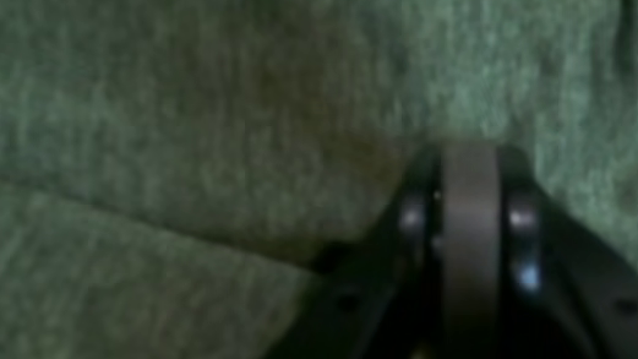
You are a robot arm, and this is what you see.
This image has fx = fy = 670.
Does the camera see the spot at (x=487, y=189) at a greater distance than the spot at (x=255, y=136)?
no
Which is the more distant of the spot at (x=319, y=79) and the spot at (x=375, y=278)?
I think the spot at (x=319, y=79).
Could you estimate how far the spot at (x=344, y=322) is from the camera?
0.080 m from the camera.
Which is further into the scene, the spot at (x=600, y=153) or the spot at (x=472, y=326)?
The spot at (x=600, y=153), it's more distant.
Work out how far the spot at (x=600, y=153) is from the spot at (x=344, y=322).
0.068 m
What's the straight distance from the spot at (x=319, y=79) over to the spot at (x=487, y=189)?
0.046 m
